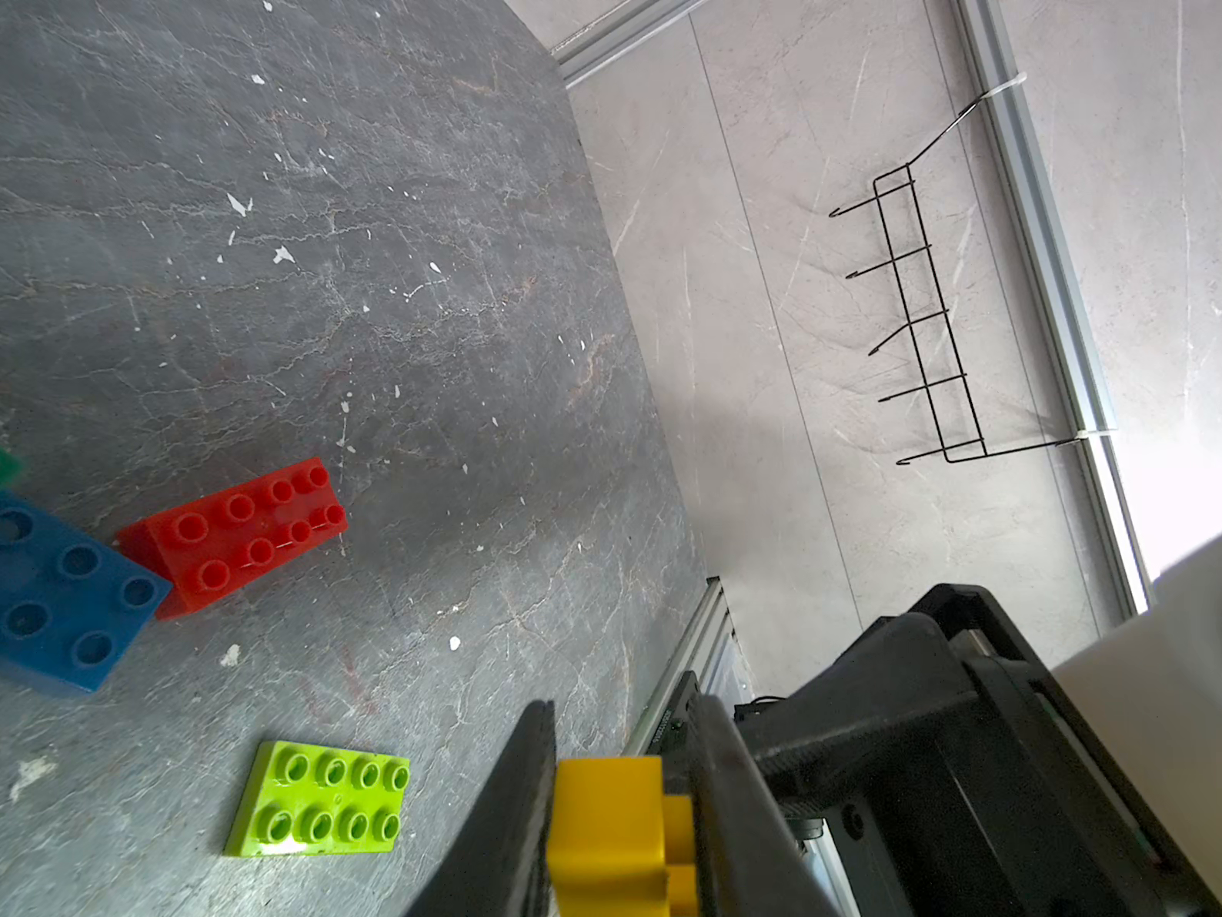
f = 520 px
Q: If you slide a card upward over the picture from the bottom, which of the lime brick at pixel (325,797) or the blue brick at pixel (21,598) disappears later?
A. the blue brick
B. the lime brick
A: A
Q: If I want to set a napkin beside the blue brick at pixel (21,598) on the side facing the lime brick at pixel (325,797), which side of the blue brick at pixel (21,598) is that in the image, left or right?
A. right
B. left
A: A
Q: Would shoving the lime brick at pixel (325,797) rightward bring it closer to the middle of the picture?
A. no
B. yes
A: B
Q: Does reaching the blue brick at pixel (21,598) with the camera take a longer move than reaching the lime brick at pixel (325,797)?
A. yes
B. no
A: B
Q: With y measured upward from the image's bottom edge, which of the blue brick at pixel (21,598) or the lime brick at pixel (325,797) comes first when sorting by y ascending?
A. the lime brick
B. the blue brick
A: A
